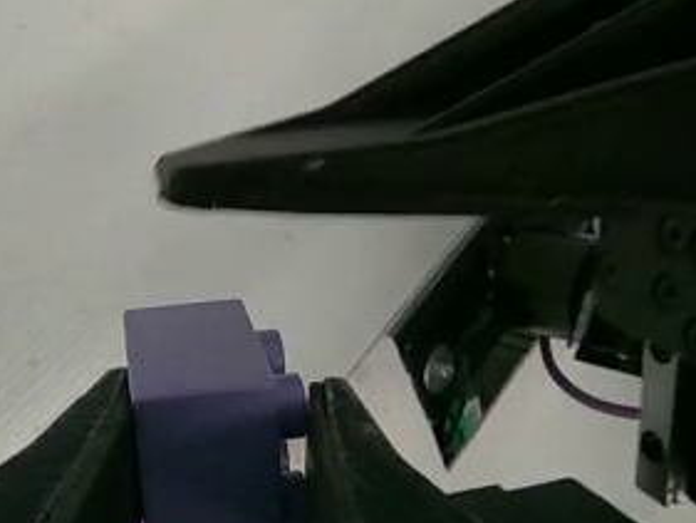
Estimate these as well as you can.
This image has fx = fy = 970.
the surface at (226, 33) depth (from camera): 40 cm.
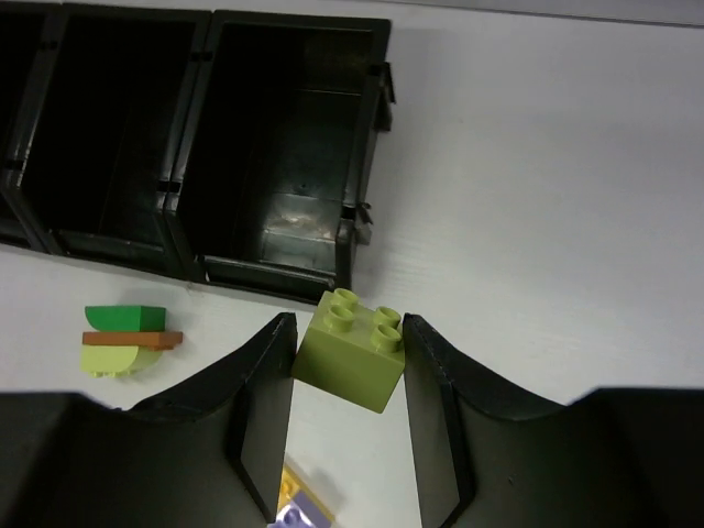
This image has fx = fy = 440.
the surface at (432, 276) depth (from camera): 31 cm.
